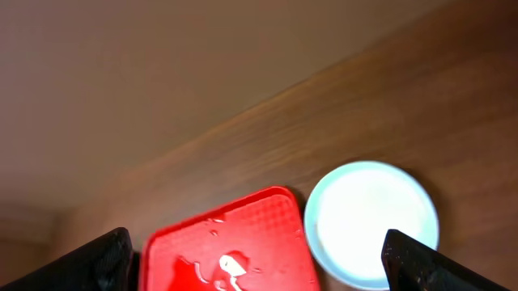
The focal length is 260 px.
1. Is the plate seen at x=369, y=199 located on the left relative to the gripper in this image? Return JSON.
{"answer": false}
